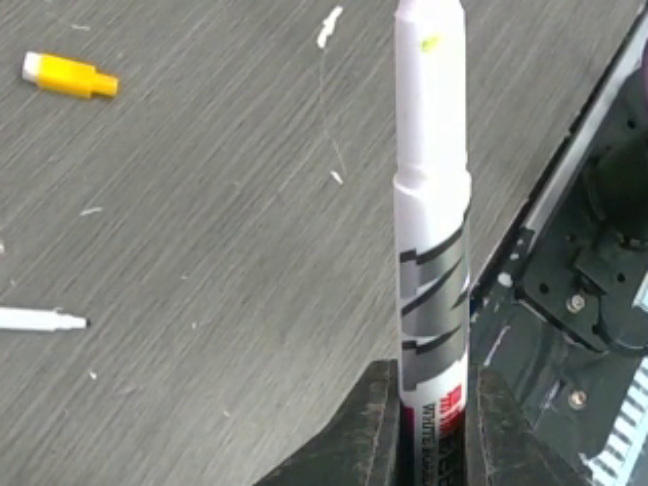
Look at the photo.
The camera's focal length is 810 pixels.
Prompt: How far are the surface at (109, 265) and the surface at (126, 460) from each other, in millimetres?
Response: 89 mm.

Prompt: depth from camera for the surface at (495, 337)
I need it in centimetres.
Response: 43.6 cm.

